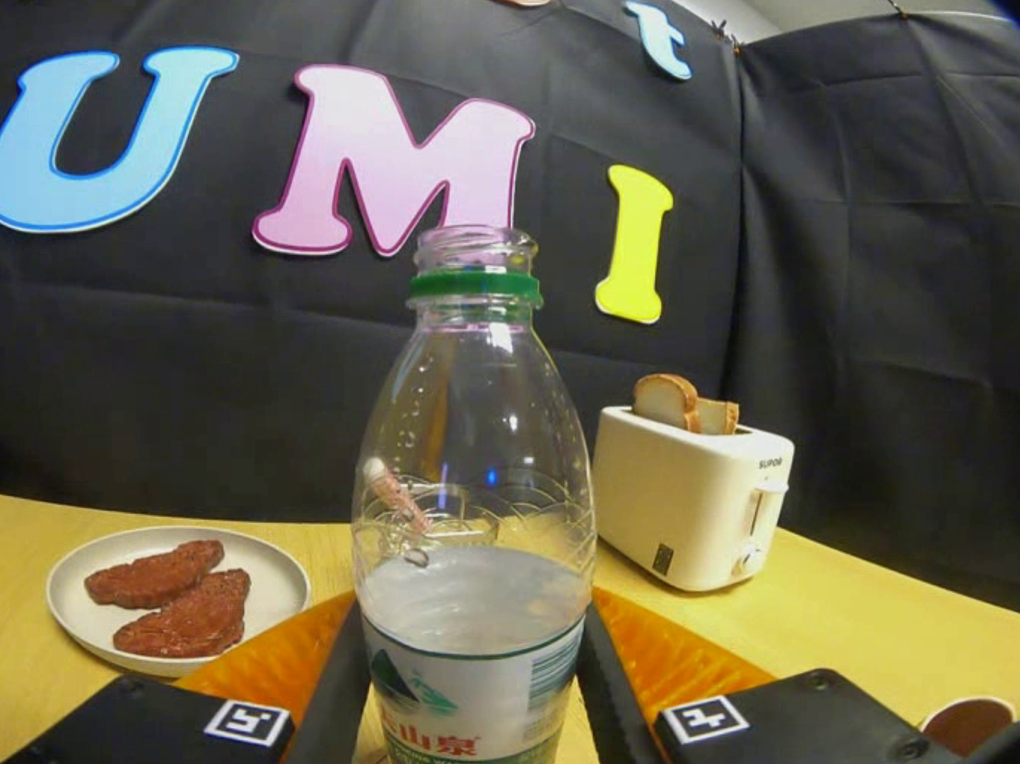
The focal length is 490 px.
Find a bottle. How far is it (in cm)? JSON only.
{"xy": [472, 521], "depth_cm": 9.9}
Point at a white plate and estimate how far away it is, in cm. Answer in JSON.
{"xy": [280, 581], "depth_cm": 32.5}
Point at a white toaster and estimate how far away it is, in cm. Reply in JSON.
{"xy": [690, 489], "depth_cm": 38.7}
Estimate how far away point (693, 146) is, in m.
0.84
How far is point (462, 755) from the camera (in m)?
0.10
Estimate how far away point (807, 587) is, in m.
0.39
